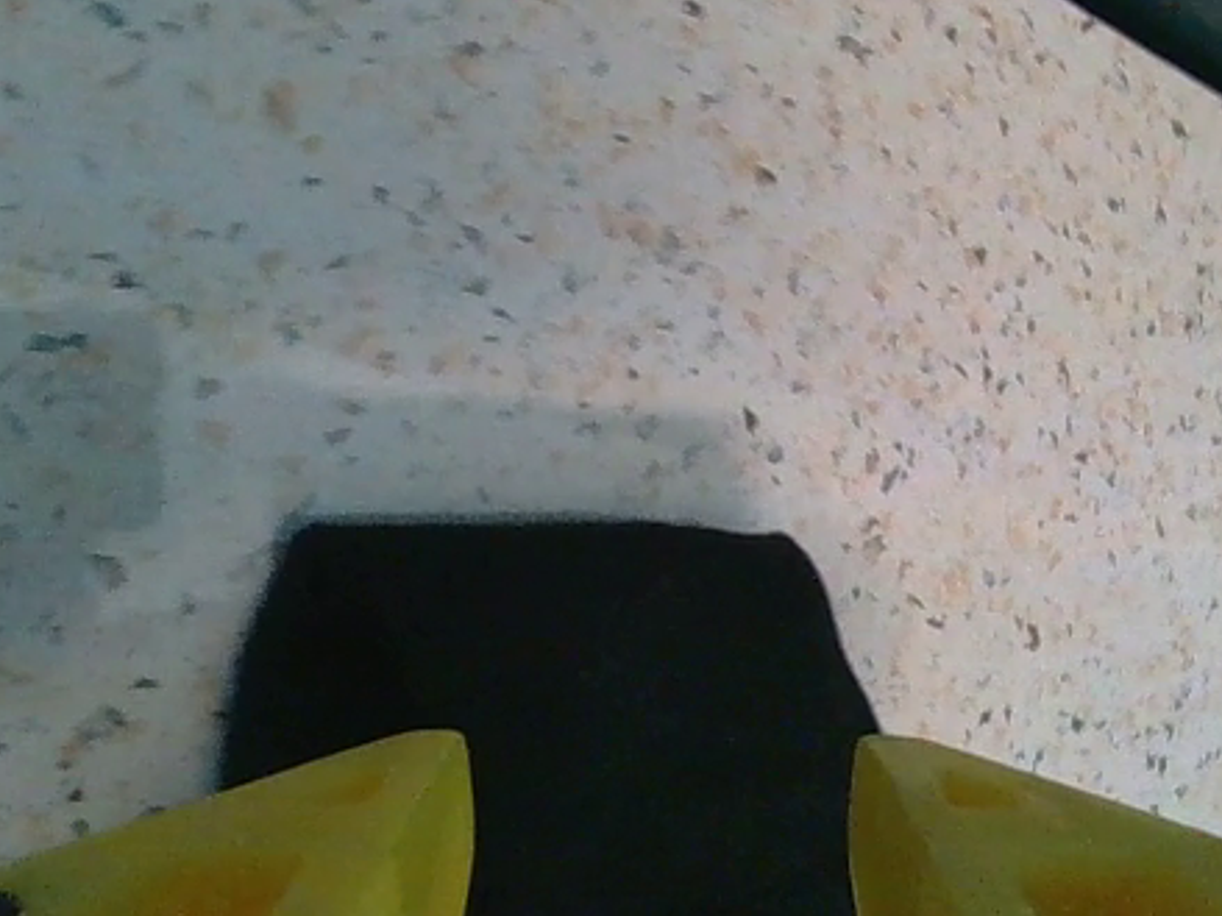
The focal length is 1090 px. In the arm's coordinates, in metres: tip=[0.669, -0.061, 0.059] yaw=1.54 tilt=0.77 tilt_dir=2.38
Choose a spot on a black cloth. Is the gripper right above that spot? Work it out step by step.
Black cloth: pixel (649, 686)
Where the gripper would land: (563, 744)
Gap right in the image: about 0.012 m
Gap up in the image: about 0.004 m
Image right, in the arm's axes = (cos(yaw), sin(yaw)) = (cos(1.54), sin(1.54)) = (0.031, 1.000)
Image up, in the arm's axes = (-sin(yaw), cos(yaw)) = (-1.000, 0.031)
Move = gap right * image right + gap up * image up = 0.012 * (0.031, 1.000) + 0.004 * (-1.000, 0.031) = (-0.004, 0.012) m
Target = tip + move = (0.669, -0.061) + (-0.004, 0.012) = (0.665, -0.049) m
Distance to move = sqrt((-0.004)^2 + 0.012^2) = 0.013 m
Lined up (within 0.02 m)? 0.013 < 0.02, so yes
